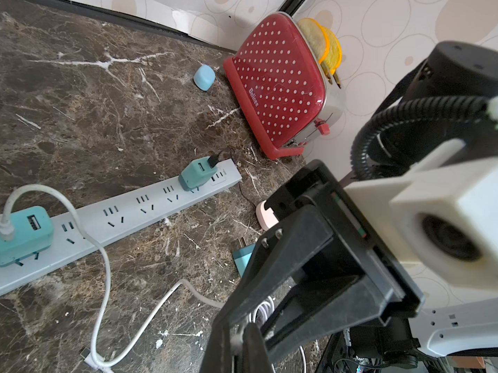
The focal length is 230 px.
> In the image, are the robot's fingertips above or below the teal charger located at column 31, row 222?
below
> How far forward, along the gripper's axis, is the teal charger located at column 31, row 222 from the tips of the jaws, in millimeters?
approximately 99 mm
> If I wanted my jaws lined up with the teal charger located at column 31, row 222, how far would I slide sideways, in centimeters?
left by 16.3 cm
